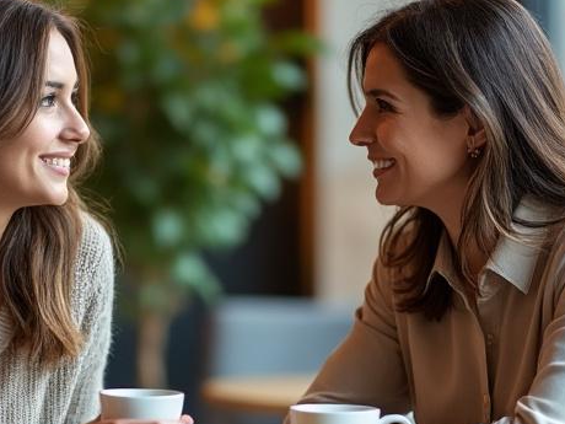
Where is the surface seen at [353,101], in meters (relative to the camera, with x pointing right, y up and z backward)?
(0.10, 0.16, -2.31)

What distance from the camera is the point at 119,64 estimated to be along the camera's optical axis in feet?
13.9

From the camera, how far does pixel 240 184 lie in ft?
14.3

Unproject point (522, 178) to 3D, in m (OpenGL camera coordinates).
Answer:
(0.29, 0.04, -1.94)

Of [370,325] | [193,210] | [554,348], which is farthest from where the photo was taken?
[193,210]

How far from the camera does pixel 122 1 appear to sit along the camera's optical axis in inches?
168

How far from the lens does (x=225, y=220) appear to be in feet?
14.2

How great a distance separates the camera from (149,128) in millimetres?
4302

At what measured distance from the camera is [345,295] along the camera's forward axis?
4524 mm

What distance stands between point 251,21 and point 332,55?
1.08ft

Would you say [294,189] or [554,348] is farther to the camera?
[294,189]

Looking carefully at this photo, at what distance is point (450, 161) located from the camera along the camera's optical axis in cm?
195

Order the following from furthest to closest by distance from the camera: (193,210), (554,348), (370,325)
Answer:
(193,210) > (370,325) > (554,348)

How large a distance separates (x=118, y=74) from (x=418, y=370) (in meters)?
2.41

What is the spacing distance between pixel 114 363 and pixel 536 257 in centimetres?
301

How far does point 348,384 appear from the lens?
6.69 ft

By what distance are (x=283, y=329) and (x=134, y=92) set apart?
2.93 ft

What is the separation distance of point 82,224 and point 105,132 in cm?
219

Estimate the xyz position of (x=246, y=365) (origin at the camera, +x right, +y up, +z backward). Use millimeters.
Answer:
(-87, -370, -3764)

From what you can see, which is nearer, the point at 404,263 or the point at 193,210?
the point at 404,263

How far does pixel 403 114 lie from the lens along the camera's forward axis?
196 centimetres

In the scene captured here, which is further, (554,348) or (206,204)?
(206,204)

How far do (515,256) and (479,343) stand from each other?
0.12 meters
